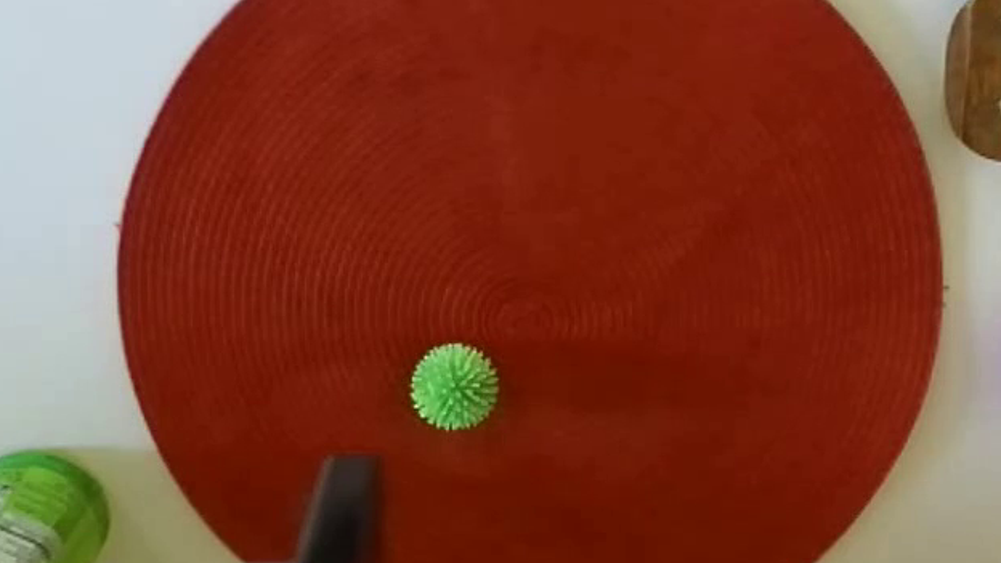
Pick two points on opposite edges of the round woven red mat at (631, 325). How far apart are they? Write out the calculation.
Real size: about 37.2 cm
Edges: (182, 70), (888, 471)
Size in the image = sqrt((888 - 182)^2 + (471 - 70)^2) = 812 px
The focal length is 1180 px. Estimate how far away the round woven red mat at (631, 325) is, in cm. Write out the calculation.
Distance from the camera = focal length * real size / size in the image = 1180 * 37.2 / 812 = 54.1 cm
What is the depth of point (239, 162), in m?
0.52
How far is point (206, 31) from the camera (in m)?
0.51
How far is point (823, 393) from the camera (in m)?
0.55
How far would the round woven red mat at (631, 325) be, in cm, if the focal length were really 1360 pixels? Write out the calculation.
Distance from the camera = focal length * real size / size in the image = 1360 * 37.2 / 812 = 62.3 cm
